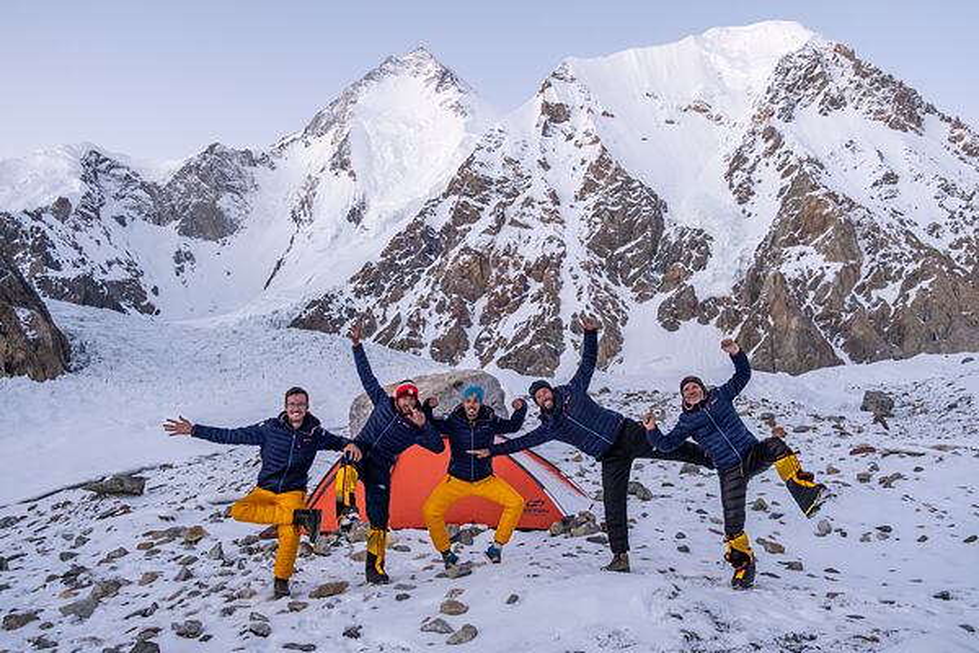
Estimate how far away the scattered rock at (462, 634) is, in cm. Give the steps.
Edges: (448, 645), (474, 625)
Physical span ≈ 29.3 cm
Apparent span = sqrt((474 - 448)^2 + (645 - 625)^2) = 33 px
Focal length ≈ 670 px
Depth = focal length * physical span / apparent span = 670 * 29.3 / 33 = 594.9 cm
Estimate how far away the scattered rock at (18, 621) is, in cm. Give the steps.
Edges: (0, 626), (37, 617)
Physical span ≈ 43.7 cm
Apparent span = sqrt((37 - 0)^2 + (626 - 617)^2) = 38 px
Depth = focal length * physical span / apparent span = 670 * 43.7 / 38 = 770.5 cm
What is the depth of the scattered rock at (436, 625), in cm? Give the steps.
Edges: (421, 624), (453, 629)
Physical span ≈ 30.5 cm
Apparent span = sqrt((453 - 421)^2 + (629 - 624)^2) = 32 px
Depth = focal length * physical span / apparent span = 670 * 30.5 / 32 = 638.6 cm
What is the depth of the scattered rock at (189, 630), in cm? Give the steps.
Edges: (173, 630), (203, 628)
Physical span ≈ 30.8 cm
Apparent span = sqrt((203 - 173)^2 + (630 - 628)^2) = 30 px
Depth = focal length * physical span / apparent span = 670 * 30.8 / 30 = 687.9 cm
